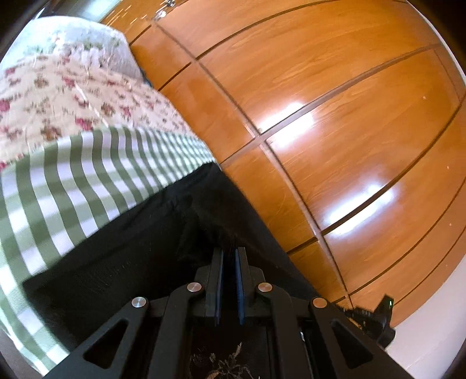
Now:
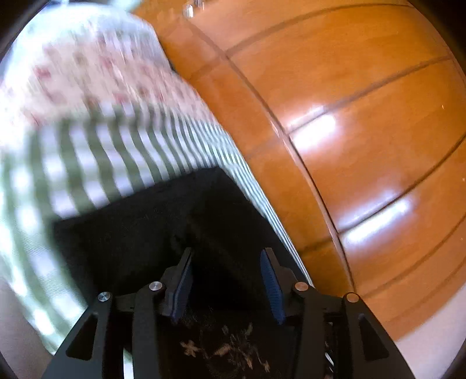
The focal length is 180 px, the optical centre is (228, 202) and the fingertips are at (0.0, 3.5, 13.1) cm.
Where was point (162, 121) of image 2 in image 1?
[127, 143]
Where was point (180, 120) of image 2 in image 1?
[148, 137]
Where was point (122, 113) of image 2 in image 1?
[81, 142]
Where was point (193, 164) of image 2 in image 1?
[163, 183]
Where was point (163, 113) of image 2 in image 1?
[128, 134]
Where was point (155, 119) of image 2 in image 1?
[119, 142]
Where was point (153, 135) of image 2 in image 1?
[119, 160]
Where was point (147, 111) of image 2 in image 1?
[109, 135]
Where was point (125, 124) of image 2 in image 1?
[87, 153]
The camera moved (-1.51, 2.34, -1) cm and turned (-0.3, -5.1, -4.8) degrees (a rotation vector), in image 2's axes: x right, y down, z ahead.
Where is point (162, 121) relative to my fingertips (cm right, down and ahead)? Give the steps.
Same point in image 1: (127, 143)
Lens distortion: large, but it has little effect on this depth
With the camera's turn undone = (127, 143) rotated by (0.3, 5.1, 4.8) degrees = (152, 137)
Parallax in y = 137 − 121 = 16 px
Pixels from centre = 137 − 202 = -65 px
Depth = (focal length × move down − pixels from centre × move ahead) / parallax = (180 × 2.34 − (-65) × (-1)) / 16 = (421.2 − 65) / 16 = 356.2 / 16 = 22.3 cm
Right of the camera ≈ -9.3 cm
Down from the camera ≈ -11.5 cm
From the fingertips = (right, down, depth) − fingertips = (-9.3, -11.5, 22.3) − (0.0, 3.5, 13.1) = (-9.3, -15.0, 9.2) cm
Between the fingers? no
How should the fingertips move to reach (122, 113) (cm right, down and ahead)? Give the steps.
Same point in image 1: (81, 142)
Lens distortion: too large to triangulate
Depth by eye ≈ 14.1 cm
Right of the camera ≈ -10.7 cm
Down from the camera ≈ -9.0 cm
From the fingertips = (right, down, depth) − fingertips = (-10.7, -9.0, 14.1) − (0.0, 3.5, 13.1) = (-10.7, -12.5, 1.0) cm
Between the fingers? no
